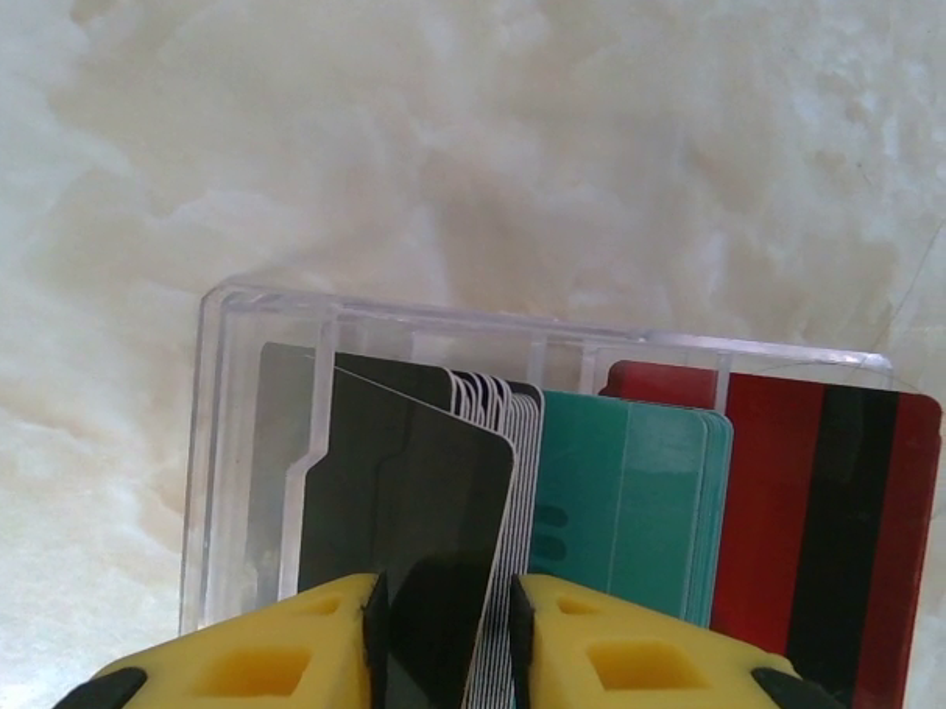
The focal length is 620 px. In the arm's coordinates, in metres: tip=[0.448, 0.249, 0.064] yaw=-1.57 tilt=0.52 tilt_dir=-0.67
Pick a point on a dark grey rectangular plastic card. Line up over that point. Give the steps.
Dark grey rectangular plastic card: at (401, 493)
Spot straight below the gripper: (451, 604)
Error right in the picture ~ -0.007 m
Error up in the picture ~ 0.017 m
Picture right, in the arm's axes = (cos(yaw), sin(yaw)) = (cos(-1.57), sin(-1.57)) = (0.001, -1.000)
Picture up, in the arm's axes = (-sin(yaw), cos(yaw)) = (1.000, 0.001)
Move = error right * picture right + error up * picture up = -0.007 * (0.001, -1.000) + 0.017 * (1.000, 0.001) = (0.017, 0.007) m
Target = tip + move = (0.448, 0.249) + (0.017, 0.007) = (0.465, 0.256) m
Distance to move = sqrt(0.017**2 + 0.007**2) = 0.018 m
Lined up before moving (within 0.02 m)? 0.018 < 0.02, so yes
